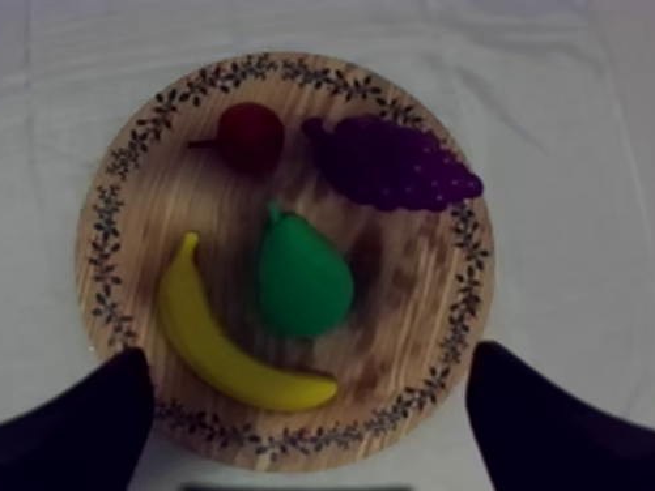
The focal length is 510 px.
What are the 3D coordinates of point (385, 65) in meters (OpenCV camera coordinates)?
(0.045, -0.141, 0.379)

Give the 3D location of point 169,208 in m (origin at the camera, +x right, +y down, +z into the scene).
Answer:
(-0.109, -0.026, 0.339)

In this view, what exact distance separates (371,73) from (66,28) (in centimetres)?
24.2

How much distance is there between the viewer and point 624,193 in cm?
41.9

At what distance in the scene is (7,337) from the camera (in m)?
0.309

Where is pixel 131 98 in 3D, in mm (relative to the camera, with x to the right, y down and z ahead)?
(-142, -107, 339)

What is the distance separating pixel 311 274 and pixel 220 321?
79mm

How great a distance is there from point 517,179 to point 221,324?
25.8 cm

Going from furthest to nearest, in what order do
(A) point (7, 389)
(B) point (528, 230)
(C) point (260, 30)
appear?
(B) point (528, 230)
(C) point (260, 30)
(A) point (7, 389)

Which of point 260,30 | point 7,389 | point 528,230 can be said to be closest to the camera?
point 7,389

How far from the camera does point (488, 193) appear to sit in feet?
1.275

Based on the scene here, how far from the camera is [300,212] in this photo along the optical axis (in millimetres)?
360

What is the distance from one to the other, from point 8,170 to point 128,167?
97 mm

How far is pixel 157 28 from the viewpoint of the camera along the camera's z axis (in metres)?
0.345

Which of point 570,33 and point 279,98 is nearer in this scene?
point 279,98

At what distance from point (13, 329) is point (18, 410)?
0.197 ft

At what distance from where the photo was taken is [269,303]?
315 mm

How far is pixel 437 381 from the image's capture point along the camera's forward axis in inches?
14.16

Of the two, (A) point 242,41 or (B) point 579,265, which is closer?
(A) point 242,41

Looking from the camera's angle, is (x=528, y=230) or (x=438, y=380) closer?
(x=438, y=380)

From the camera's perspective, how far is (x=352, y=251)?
0.365 m

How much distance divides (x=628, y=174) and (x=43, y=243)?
1.651ft

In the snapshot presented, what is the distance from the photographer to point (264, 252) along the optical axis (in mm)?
321
